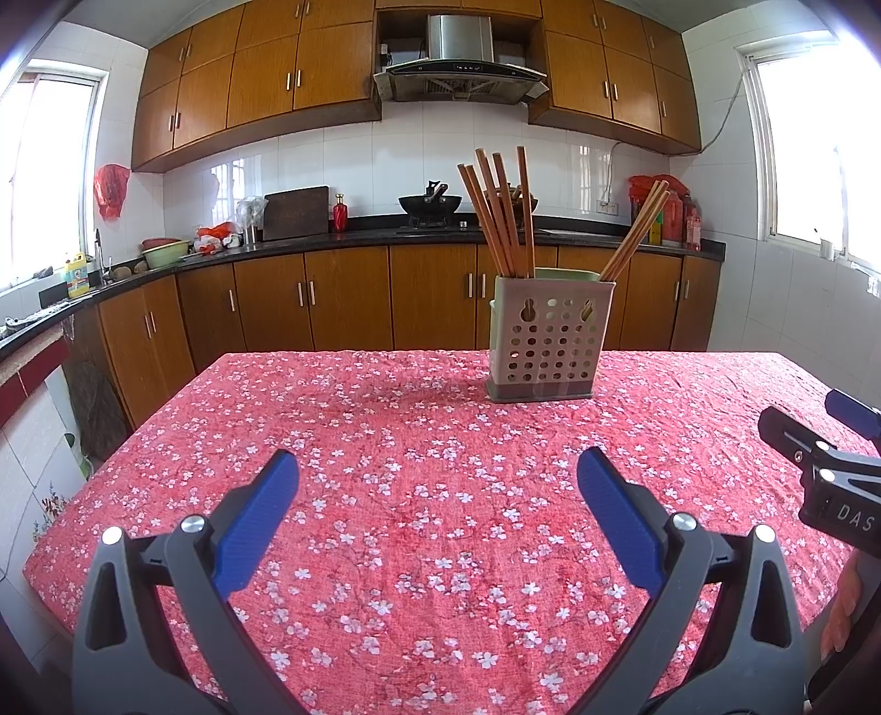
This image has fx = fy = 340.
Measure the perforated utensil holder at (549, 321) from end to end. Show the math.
True span ≈ 15.8 cm
Opposite edges: (547, 400), (553, 268)
Apparent span = sqrt((553 - 547)^2 + (400 - 268)^2) = 132 px
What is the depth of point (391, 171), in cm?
176.0
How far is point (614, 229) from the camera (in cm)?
193.2
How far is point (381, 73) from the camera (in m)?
1.17
